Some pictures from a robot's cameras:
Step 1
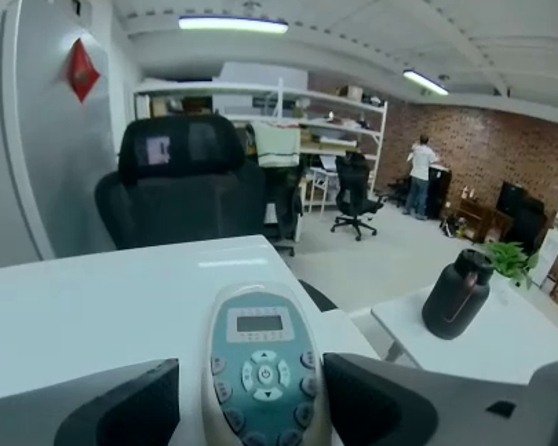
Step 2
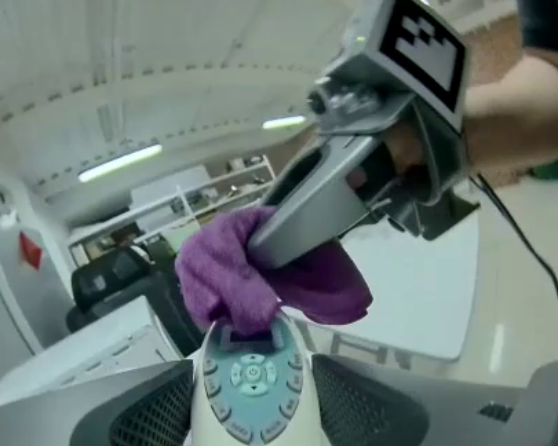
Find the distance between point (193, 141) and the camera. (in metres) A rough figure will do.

around 3.8 meters

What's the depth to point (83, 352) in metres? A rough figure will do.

around 0.2 meters

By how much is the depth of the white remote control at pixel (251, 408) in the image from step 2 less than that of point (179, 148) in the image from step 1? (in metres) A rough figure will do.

0.5 meters

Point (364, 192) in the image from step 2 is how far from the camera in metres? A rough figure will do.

around 0.1 meters

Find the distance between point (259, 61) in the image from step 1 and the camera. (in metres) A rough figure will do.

around 3.0 meters

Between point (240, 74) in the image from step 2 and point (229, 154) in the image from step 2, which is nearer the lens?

point (240, 74) in the image from step 2

